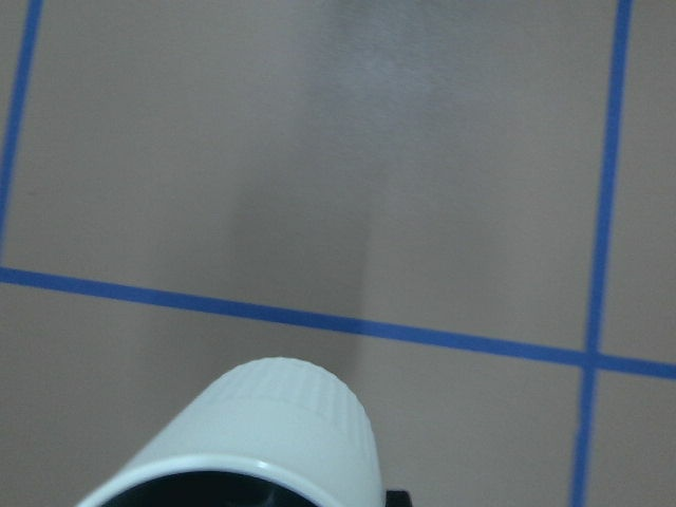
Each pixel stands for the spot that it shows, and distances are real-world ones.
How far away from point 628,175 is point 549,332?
116mm

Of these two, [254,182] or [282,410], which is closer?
[282,410]

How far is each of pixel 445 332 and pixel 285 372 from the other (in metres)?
0.194

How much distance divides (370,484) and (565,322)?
246 mm

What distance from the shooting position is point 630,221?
12.59 inches

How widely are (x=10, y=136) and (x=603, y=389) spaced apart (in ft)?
1.417

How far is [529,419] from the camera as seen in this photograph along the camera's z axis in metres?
0.316

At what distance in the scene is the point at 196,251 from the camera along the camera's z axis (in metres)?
0.327

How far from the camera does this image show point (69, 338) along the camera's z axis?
1.073ft

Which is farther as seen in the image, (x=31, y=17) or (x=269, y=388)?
(x=31, y=17)

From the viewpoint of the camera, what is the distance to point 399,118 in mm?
328

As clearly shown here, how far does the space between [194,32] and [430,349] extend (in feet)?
0.876

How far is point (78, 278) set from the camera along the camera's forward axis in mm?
329

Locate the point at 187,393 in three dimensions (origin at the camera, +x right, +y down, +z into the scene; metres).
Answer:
(-0.100, 0.094, 0.323)

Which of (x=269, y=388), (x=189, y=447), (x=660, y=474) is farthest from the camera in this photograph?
(x=660, y=474)

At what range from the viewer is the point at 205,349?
12.76 inches

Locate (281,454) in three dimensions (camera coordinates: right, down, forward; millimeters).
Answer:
(-12, 43, 104)

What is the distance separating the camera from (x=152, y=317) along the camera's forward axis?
326mm

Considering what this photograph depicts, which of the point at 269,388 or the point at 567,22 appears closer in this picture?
the point at 269,388

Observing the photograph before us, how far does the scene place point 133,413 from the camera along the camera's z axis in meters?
0.323

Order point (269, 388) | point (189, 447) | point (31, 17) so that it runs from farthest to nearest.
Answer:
point (31, 17) → point (269, 388) → point (189, 447)

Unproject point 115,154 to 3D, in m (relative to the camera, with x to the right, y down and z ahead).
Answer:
(-0.152, -0.066, 0.332)

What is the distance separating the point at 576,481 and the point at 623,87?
0.260 meters
